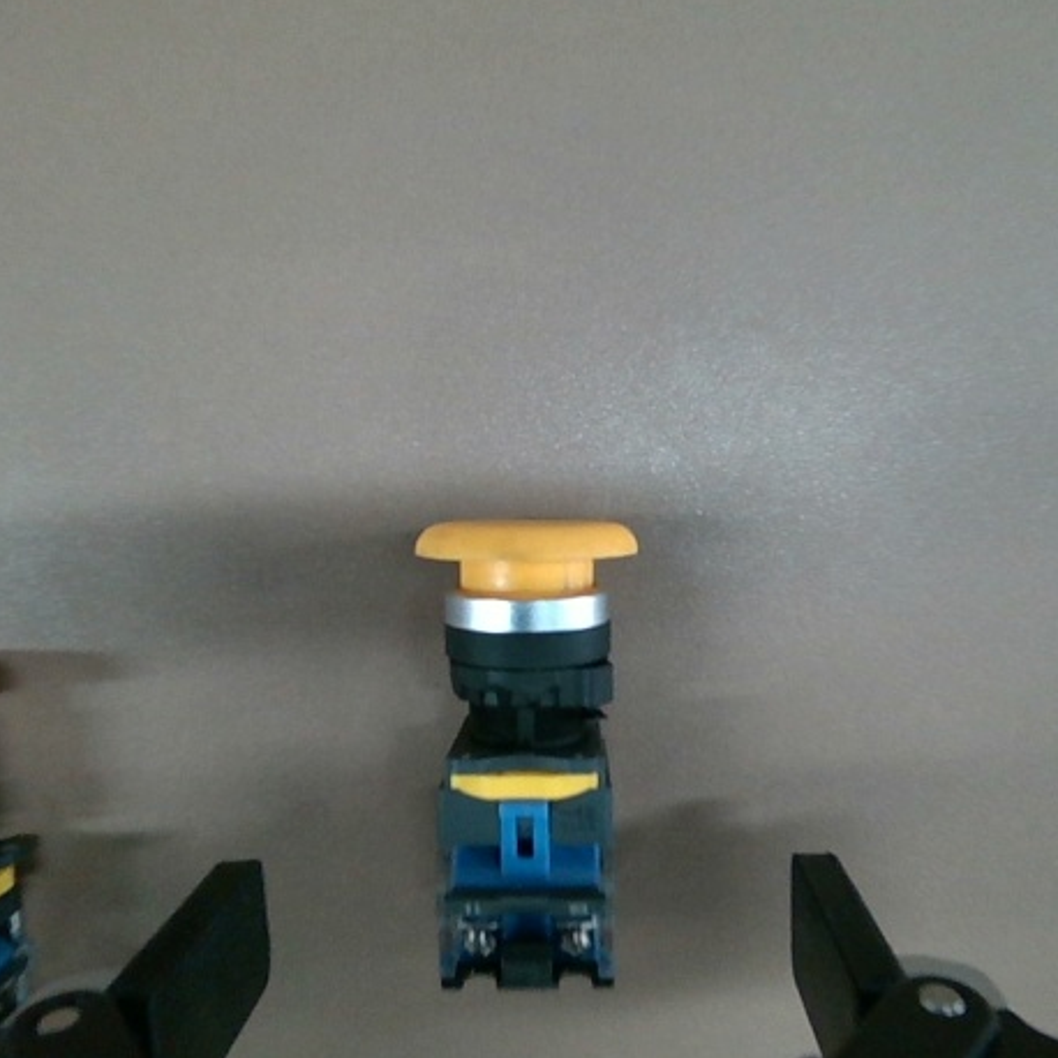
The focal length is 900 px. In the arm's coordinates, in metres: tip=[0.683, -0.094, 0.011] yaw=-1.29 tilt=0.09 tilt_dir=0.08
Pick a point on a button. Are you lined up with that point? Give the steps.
Button: at (525, 756)
Spot straight below the gripper: (528, 874)
Offset right in the picture ≈ 0.001 m
Offset up in the picture ≈ 0.025 m
Picture right, in the arm's axes = (cos(yaw), sin(yaw)) = (cos(-1.29), sin(-1.29)) = (0.277, -0.961)
Picture up, in the arm's axes = (-sin(yaw), cos(yaw)) = (0.961, 0.277)
Move = offset right * picture right + offset up * picture up = 0.001 * (0.277, -0.961) + 0.025 * (0.961, 0.277) = (0.024, 0.006) m
Target = tip + move = (0.683, -0.094) + (0.024, 0.006) = (0.707, -0.088) m
Distance to move = sqrt(0.024^2 + 0.006^2) = 0.025 m
Lined up (within 0.02 m)? 0.025 >= 0.02, so no
